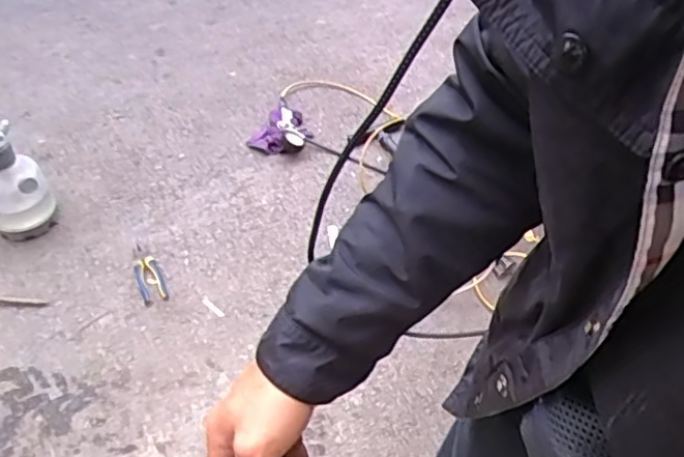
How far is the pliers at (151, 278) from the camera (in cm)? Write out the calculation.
Edges: (135, 244), (152, 303)
Actual size across the line of sight ~ 15.0 cm
Size in pixels = sqrt((152 - 135)**2 + (303 - 244)**2) = 61 px
Focal length ~ 610 px
Distance from the camera = focal length * actual size / size in pixels = 610 * 15.0 / 61 = 150.0 cm
